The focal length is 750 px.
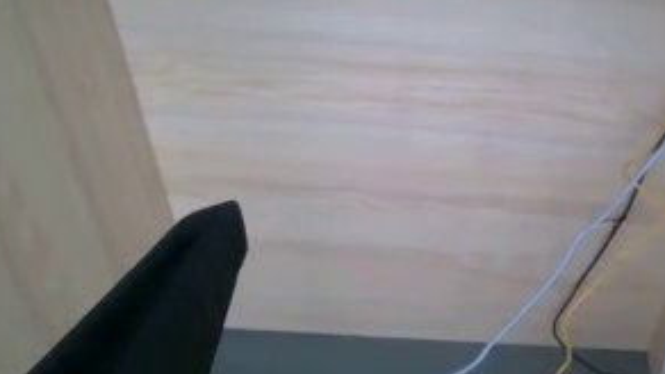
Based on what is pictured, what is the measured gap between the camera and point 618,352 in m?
1.184

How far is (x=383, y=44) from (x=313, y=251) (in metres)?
0.364

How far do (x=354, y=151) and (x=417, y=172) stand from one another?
88mm

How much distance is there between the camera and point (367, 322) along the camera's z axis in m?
1.247

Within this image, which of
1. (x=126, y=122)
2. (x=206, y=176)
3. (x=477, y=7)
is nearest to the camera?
(x=477, y=7)

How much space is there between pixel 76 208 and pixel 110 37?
20.6 cm

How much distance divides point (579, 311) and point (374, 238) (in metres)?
0.338

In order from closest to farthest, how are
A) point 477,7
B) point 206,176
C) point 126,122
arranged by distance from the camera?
point 477,7, point 126,122, point 206,176

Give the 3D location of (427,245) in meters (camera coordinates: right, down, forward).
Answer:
(0.138, 0.087, 1.119)

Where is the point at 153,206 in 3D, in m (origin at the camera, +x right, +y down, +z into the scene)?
(-0.227, 0.030, 1.086)

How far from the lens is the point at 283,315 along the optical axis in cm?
126.8

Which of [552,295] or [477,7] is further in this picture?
[552,295]

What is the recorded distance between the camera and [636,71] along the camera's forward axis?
2.910ft

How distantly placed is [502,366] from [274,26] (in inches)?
24.50

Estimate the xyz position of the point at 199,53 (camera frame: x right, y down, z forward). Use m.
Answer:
(-0.150, -0.153, 0.981)

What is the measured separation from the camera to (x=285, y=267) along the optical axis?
3.915 ft

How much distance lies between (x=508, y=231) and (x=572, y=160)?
0.150 metres

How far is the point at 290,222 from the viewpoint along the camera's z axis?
1134mm

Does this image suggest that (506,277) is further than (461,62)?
Yes

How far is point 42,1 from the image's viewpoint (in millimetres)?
833

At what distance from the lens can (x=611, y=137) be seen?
37.39 inches

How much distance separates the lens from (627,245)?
1.046 meters

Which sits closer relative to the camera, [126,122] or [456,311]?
[126,122]
